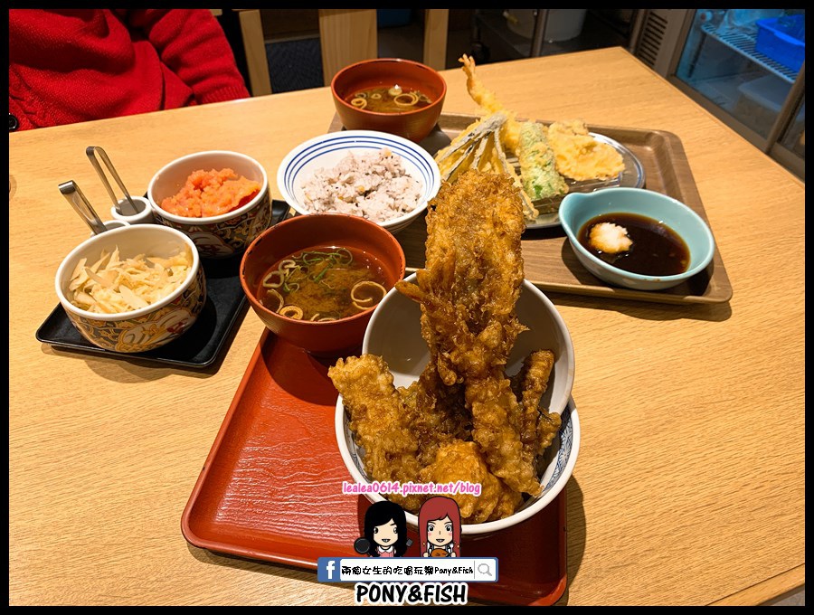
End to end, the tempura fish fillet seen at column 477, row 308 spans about 0.181m.
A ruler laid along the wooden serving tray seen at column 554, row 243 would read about 0.385m.
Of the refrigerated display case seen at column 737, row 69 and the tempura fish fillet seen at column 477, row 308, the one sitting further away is the refrigerated display case.
